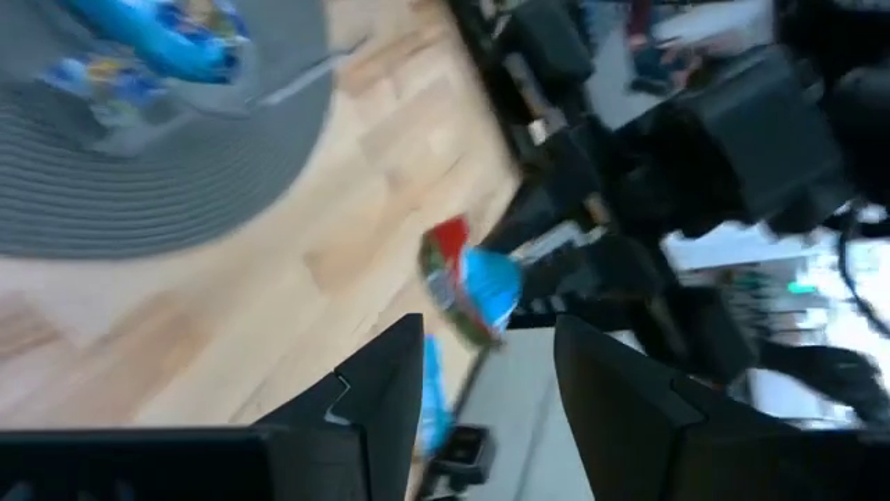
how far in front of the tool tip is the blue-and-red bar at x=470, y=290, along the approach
around 4.8 cm
